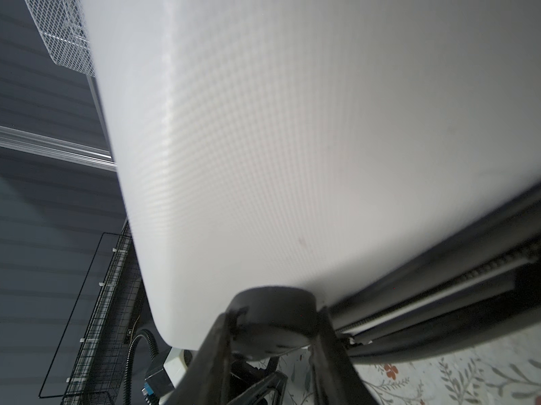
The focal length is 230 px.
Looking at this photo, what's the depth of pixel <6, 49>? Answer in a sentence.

It's roughly 0.487 metres from the lens.

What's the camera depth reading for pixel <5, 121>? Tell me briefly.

Looks like 0.660 metres.

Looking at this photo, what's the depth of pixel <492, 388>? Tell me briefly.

0.143 metres or so.

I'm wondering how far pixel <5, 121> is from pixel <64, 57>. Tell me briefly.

Roughly 0.525 metres.

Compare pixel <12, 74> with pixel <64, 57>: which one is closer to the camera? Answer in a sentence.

The closer one is pixel <64, 57>.

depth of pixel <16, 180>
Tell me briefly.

Roughly 0.664 metres.

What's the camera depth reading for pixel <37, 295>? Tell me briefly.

Close to 0.586 metres.

